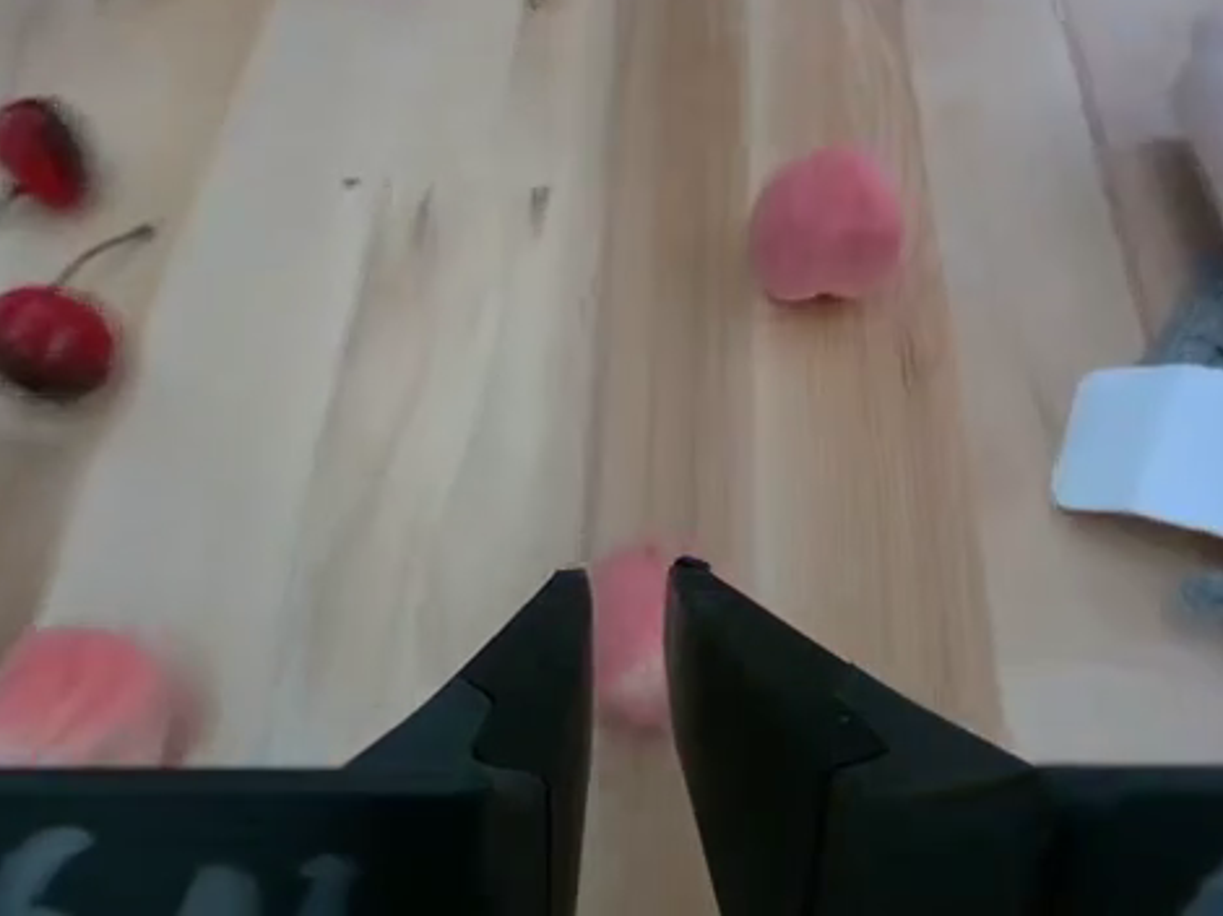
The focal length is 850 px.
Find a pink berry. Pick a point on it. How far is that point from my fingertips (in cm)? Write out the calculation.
Where the fingertips would meet: pixel (623, 602), depth ≈ 11.0 cm
Pink berry: pixel (625, 638), depth ≈ 13.7 cm
Ahead = object depth - fingertip depth = 13.7 - 11.0 = 2.7 cm
Right of the fingertips ≈ 0.3 cm
Down from the fingertips ≈ 1.1 cm
Total distance = sqrt(ahead^2 + right^2 + down^2) = sqrt(2.7^2 + 0.3^2 + 1.1^2) = 2.9 cm
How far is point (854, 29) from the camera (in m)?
0.231
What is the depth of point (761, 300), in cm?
18.8
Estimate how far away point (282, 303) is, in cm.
18.5
